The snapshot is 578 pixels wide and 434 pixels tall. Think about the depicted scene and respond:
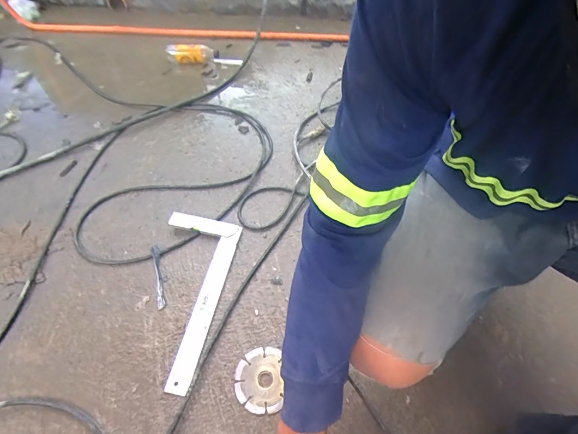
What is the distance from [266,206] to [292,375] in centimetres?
49.9

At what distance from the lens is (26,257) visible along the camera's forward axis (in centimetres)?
73.0

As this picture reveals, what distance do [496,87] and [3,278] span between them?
3.014ft

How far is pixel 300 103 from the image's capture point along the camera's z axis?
105.0cm

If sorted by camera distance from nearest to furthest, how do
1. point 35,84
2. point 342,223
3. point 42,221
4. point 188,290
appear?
point 342,223 < point 188,290 < point 42,221 < point 35,84

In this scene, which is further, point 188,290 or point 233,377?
point 188,290

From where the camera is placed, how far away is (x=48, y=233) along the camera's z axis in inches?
30.14

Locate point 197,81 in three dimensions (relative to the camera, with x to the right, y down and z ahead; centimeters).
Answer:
(-34.3, -50.6, 121.3)

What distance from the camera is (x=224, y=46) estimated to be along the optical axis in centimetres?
124.9

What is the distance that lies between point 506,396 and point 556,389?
0.299ft

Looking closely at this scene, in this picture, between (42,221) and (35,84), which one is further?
(35,84)

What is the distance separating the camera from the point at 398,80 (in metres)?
0.244

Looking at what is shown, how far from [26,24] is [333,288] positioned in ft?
6.070

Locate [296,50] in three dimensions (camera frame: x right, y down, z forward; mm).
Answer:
(31, -644, 1256)

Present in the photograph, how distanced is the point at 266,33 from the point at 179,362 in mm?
1207

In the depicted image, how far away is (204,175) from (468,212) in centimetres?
66.1

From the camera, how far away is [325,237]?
342mm

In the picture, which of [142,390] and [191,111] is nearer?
[142,390]

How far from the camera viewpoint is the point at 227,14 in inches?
59.34

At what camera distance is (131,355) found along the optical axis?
60.5cm

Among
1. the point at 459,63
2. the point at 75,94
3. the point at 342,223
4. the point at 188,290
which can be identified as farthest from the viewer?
the point at 75,94

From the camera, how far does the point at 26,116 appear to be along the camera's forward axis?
105.3cm

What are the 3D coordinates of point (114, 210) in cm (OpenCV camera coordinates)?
(-42.9, -1.5, 80.1)
